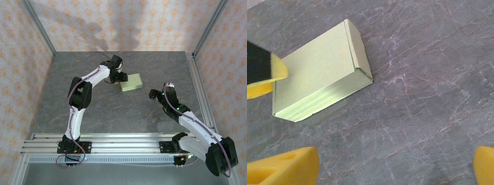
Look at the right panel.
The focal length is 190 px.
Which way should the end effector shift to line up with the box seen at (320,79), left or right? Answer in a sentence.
The side of the gripper that the box seen at (320,79) is on is the left.
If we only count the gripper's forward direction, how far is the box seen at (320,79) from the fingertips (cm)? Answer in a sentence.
The forward distance from the fingertips along the gripper's axis to the box seen at (320,79) is 16.9 centimetres.
